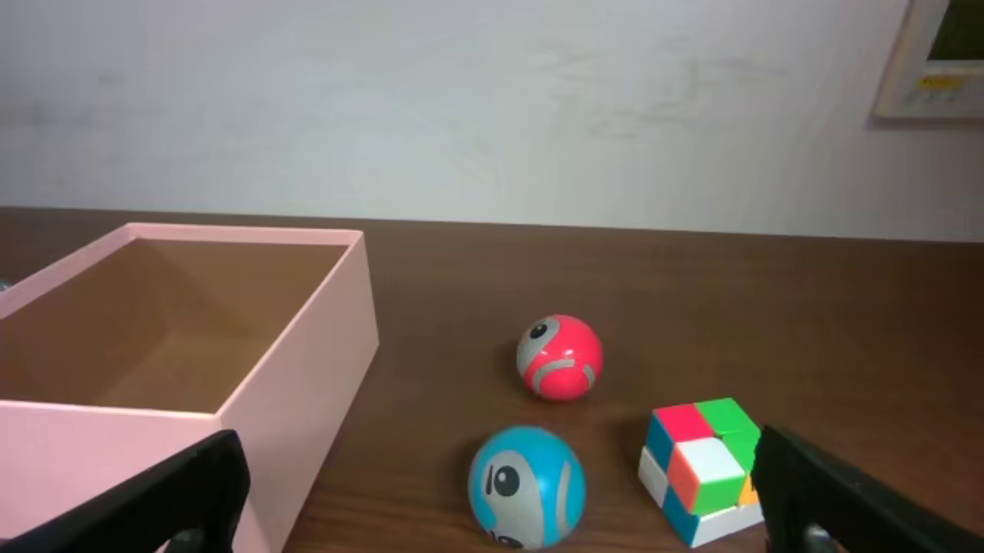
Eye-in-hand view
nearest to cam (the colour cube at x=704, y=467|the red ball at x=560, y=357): colour cube
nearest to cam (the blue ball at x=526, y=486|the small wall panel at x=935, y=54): blue ball
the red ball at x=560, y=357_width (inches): 2
